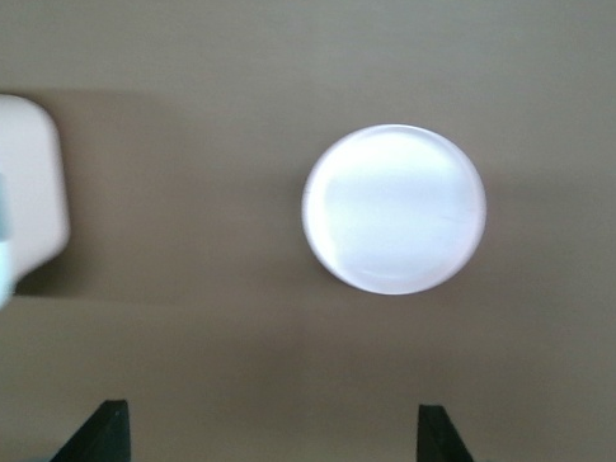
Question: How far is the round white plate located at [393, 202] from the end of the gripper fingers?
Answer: about 0.40 m

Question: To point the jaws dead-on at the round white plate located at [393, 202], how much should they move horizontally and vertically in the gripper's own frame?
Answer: right by 0.10 m and up by 0.05 m

